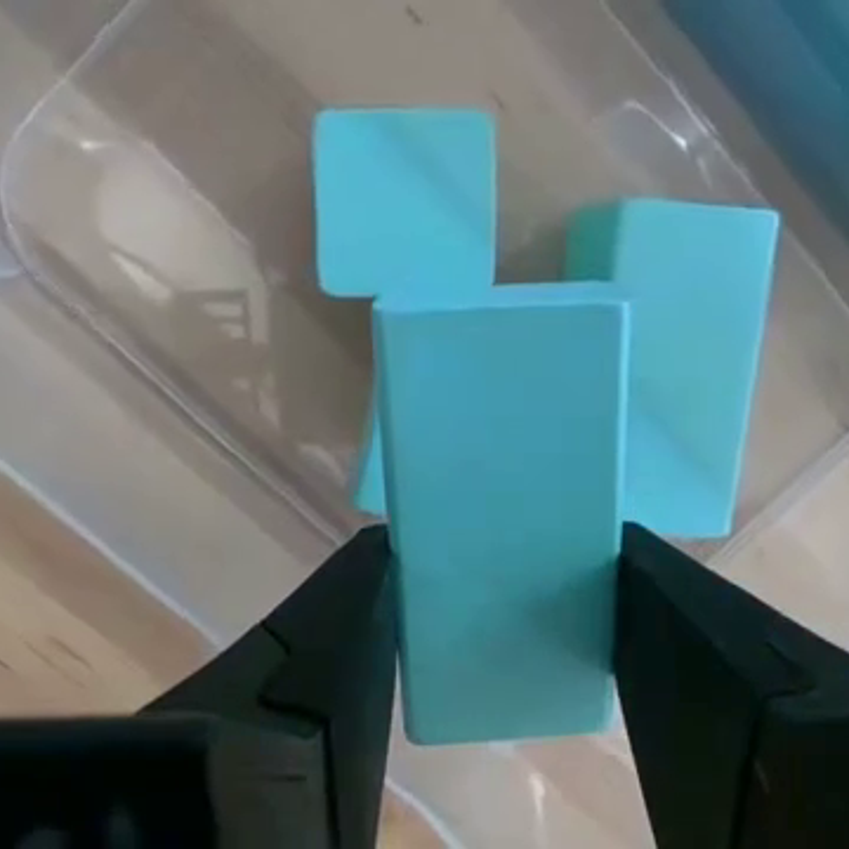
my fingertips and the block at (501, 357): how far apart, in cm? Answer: 3.4 cm
